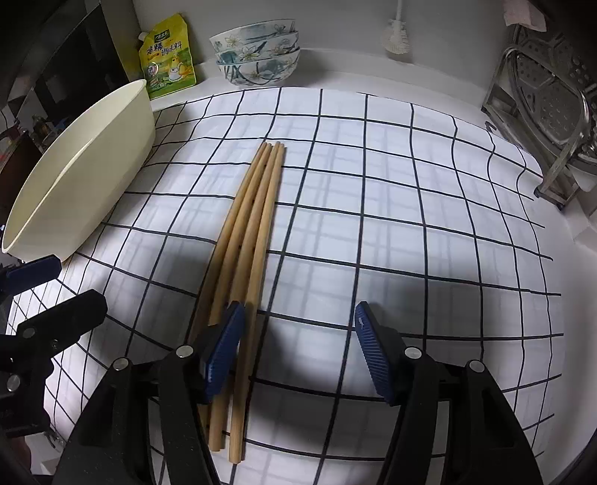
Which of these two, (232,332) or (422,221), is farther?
(422,221)

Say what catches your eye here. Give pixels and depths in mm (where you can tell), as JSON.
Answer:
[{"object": "checked cloth", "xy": [392, 209], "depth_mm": 155}, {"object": "basin", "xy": [78, 164]}]

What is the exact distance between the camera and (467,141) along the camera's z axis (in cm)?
16.3

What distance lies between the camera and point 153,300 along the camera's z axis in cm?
13.3

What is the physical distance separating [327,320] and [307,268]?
3.4 cm

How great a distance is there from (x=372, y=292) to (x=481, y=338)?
0.086 metres

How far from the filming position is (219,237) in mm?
151

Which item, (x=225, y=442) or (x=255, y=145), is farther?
(x=255, y=145)

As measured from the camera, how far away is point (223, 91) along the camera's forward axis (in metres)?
0.280

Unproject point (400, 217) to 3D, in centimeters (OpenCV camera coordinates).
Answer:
(7.2, -2.6, 15.1)

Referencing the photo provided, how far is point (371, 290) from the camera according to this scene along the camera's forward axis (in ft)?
0.427

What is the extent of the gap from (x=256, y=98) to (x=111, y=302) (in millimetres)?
249

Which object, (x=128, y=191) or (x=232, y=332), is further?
(x=128, y=191)

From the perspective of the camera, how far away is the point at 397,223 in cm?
15.0

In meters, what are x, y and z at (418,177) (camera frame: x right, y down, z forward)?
(0.101, -0.066, 0.169)

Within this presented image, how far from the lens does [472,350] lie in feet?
0.346

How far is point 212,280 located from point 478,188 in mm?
240

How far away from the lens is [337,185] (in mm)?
167
